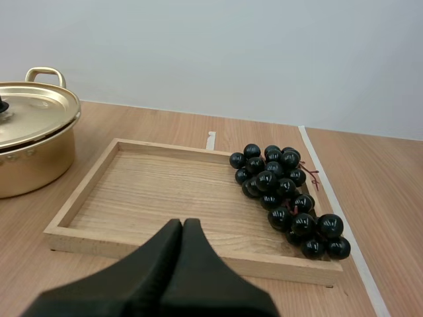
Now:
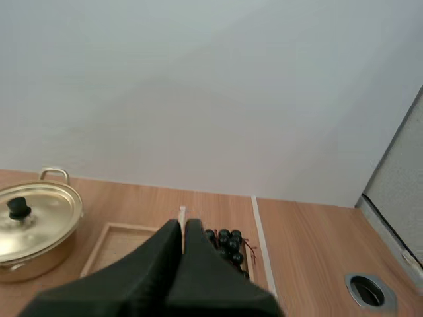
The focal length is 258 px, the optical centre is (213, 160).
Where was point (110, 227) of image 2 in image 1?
[118, 143]
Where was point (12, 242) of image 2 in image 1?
out of view
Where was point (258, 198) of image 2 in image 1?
[307, 128]
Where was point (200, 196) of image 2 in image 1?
[233, 123]
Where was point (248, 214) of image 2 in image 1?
[296, 142]
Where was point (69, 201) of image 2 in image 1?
[63, 102]
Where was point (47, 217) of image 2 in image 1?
[30, 115]
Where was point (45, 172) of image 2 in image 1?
[34, 72]
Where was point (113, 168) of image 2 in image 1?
[124, 87]
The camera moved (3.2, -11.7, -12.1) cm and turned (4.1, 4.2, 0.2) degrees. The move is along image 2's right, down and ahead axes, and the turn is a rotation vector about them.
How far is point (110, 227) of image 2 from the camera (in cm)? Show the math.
Match in image 1: (118, 143)
Lens distortion: small
With the camera's turn undone = (118, 143) rotated by (-4.1, -4.2, -0.2) degrees = (96, 162)
Shift in y = 162 - 227 = -65 px
Pixels from centre = 162 - 160 = 2 px
Depth = (focal length · move down - pixels from centre · move ahead) / shift = (258 · (-11.7) - 2 · (-12.1)) / (-65) = (-3018.6 - (-24.2)) / (-65) = -2994.4 / (-65) = 46.1 cm
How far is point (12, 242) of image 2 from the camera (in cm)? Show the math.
Match in image 1: out of view, so can't triangulate
Estimated depth ≈ 34.4 cm
